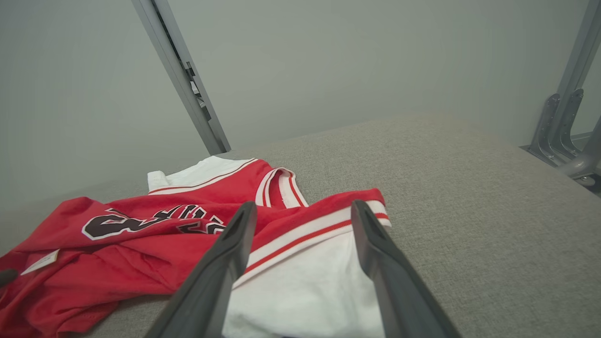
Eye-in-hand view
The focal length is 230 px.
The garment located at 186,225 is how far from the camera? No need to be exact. 8 inches
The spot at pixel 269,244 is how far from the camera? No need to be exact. 7 inches
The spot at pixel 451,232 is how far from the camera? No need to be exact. 8 inches
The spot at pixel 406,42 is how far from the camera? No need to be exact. 23 inches
